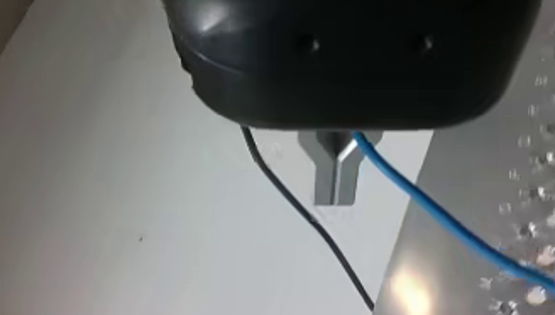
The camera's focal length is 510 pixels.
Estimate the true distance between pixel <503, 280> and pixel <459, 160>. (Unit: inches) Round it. 3in
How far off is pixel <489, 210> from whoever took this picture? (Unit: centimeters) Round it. 26cm
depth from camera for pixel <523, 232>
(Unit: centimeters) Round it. 25cm
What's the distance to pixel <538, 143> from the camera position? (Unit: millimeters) 267mm
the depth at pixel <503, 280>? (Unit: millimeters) 243mm
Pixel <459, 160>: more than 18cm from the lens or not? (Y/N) Y
